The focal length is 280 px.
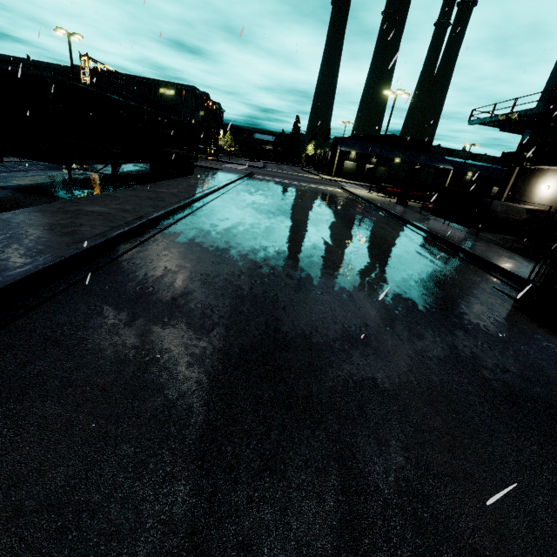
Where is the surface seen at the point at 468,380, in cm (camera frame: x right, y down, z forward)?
(273, 147, 400)

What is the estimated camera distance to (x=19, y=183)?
11656 millimetres

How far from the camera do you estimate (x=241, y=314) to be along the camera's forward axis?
15.3ft

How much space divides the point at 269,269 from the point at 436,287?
4.48m

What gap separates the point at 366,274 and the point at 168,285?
4966 mm

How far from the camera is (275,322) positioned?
15.1 feet

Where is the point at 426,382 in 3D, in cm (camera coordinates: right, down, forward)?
(202, 143, 382)

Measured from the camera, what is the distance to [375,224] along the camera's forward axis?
14789 mm

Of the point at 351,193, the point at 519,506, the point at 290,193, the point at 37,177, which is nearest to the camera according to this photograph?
the point at 519,506

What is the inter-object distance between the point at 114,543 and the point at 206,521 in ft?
1.95

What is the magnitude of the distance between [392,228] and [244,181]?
15.0m

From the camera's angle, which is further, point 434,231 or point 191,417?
point 434,231

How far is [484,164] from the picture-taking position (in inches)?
2672

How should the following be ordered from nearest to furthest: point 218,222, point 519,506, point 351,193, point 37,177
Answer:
point 519,506
point 218,222
point 37,177
point 351,193

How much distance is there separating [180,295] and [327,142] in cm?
7578

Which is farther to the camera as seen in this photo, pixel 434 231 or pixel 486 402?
pixel 434 231

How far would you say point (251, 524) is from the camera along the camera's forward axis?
206 centimetres

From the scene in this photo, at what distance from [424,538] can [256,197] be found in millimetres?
16489

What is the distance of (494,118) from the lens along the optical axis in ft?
71.9

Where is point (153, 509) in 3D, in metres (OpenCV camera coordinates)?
(-0.92, 1.70, 2.05)

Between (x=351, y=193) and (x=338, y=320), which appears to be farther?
(x=351, y=193)

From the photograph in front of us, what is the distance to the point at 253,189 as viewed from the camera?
20.7 meters

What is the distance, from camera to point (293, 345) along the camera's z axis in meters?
4.12
